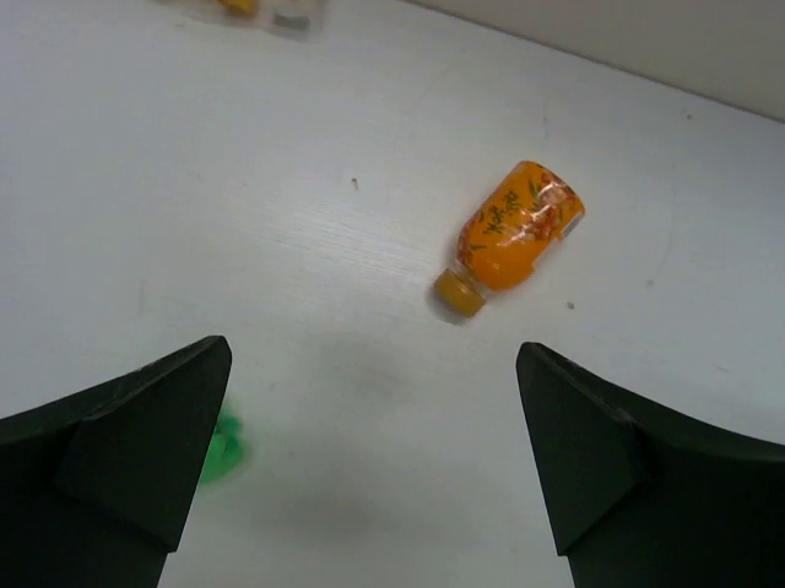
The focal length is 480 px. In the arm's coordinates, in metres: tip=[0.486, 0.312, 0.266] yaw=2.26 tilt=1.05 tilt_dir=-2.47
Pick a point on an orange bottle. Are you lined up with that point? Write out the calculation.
Orange bottle: at (532, 211)
Going straight down, the gripper lands at: (373, 368)
Offset right in the image ≈ 0.111 m
Offset up in the image ≈ 0.109 m
Image right, in the arm's axes = (cos(yaw), sin(yaw)) = (cos(2.26), sin(2.26)) = (-0.636, 0.772)
Image up, in the arm's axes = (-sin(yaw), cos(yaw)) = (-0.772, -0.636)
Move = offset right × image right + offset up × image up = 0.111 × (-0.636, 0.772) + 0.109 × (-0.772, -0.636) = (-0.155, 0.016) m
Target = tip + move = (0.486, 0.312) + (-0.155, 0.016) = (0.331, 0.328) m
Length of the move = √((-0.155)² + 0.016²) = 0.156 m
Lined up (within 0.02 m)? 0.156 ≥ 0.02, so no
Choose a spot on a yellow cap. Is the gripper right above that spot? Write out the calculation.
Yellow cap: at (450, 287)
Going straight down, the gripper lands at: (373, 368)
Offset right in the image ≈ 0.058 m
Offset up in the image ≈ 0.061 m
Image right, in the arm's axes = (cos(yaw), sin(yaw)) = (cos(2.26), sin(2.26)) = (-0.636, 0.772)
Image up, in the arm's axes = (-sin(yaw), cos(yaw)) = (-0.772, -0.636)
Move = offset right × image right + offset up × image up = 0.058 × (-0.636, 0.772) + 0.061 × (-0.772, -0.636) = (-0.084, 0.006) m
Target = tip + move = (0.486, 0.312) + (-0.084, 0.006) = (0.402, 0.318) m
Length of the move = √((-0.084)² + 0.006²) = 0.084 m
Lined up (within 0.02 m)? 0.084 ≥ 0.02, so no
